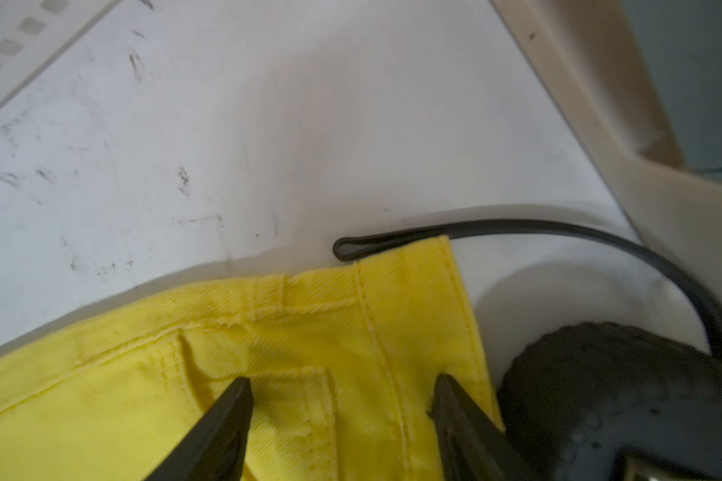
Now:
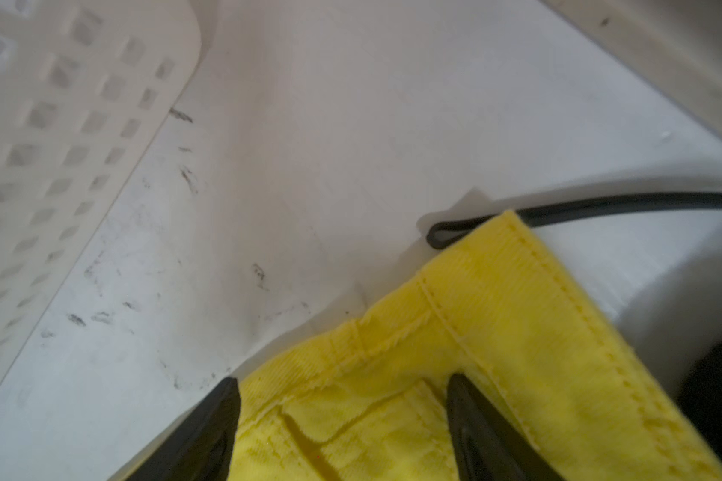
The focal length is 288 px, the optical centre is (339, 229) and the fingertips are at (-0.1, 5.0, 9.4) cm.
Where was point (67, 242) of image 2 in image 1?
out of view
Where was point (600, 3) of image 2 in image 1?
[530, 17]
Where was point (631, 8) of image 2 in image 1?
[550, 27]
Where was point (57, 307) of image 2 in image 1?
out of view
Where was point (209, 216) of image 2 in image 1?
[147, 107]
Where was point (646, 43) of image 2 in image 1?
[556, 63]
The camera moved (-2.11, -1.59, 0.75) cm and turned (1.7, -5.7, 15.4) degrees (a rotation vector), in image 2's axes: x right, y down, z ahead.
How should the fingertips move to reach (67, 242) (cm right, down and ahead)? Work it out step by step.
Match in image 1: out of view, so can't triangulate
Depth by eye ~ 10.8 cm
Right of the camera = (x - centre x) * depth / focal length = (67 - 339) * 10.8 / 288 = -10.2 cm
Down from the camera = (y - centre y) * depth / focal length = (242 - 229) * 10.8 / 288 = 0.5 cm
Offset = (right, down, depth) - fingertips = (-10.2, 0.5, 10.8) - (-0.1, 5.0, 9.4) = (-10.1, -4.5, 1.4) cm
Between the fingers? no
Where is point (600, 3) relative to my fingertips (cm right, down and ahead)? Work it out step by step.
Match in image 1: (530, 17)
Lens distortion: small
With the camera's turn undone = (530, 17) rotated by (-1.7, 5.7, -15.4) degrees = (502, -31)
Parallax in x = 502 - 600 = -98 px
Pixels from centre = 502 - 339 = 163 px
Depth = (focal length * move right - pixels from centre * move ahead) / parallax = (288 * (-2.11) - 163 * 0.75) / (-98) = (-607.68 - 122.25) / (-98) = -729.93 / (-98) = 7.4 cm
Right of the camera ~ 6.8 cm
Down from the camera ~ -5.5 cm
Offset = (right, down, depth) - fingertips = (6.8, -5.5, 7.4) - (-0.1, 5.0, 9.4) = (6.9, -10.5, -2.0) cm
Between the fingers? no
